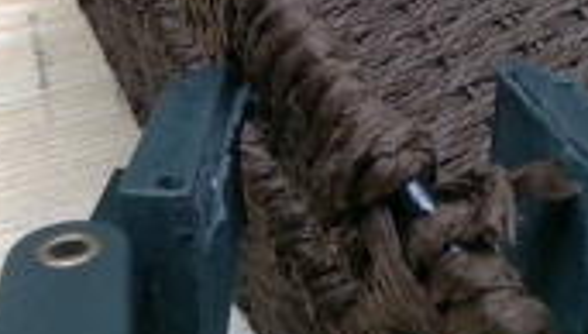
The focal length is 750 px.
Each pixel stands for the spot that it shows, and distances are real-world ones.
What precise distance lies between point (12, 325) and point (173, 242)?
0.060 ft

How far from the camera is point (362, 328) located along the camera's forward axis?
0.091 m

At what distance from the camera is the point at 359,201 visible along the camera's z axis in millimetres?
79

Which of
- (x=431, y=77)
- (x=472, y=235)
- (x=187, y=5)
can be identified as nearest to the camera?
(x=472, y=235)

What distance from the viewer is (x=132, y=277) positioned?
6.8 centimetres

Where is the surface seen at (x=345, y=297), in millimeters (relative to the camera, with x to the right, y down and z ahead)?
(6, 16, 95)

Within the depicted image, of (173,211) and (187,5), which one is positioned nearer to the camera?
(173,211)

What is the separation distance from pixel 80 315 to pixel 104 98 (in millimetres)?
161

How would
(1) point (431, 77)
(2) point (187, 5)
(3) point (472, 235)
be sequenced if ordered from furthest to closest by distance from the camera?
(1) point (431, 77), (2) point (187, 5), (3) point (472, 235)

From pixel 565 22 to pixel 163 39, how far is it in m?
0.136

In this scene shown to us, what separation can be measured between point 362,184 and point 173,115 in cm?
2.5

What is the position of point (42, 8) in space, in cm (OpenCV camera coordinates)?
(-7.9, -5.0, 23.0)

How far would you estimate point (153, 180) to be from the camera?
0.252 feet

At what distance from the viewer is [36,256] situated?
0.228 ft

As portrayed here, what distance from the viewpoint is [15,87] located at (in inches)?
8.52

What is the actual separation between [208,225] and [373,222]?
1.7 cm

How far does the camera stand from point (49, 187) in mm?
203

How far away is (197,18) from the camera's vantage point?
11.8cm

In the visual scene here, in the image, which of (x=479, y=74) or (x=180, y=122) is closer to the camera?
(x=180, y=122)

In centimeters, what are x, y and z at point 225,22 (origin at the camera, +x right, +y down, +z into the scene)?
(-0.9, -1.9, 9.8)

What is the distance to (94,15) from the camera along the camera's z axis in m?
0.213

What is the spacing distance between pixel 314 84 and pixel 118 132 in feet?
0.455
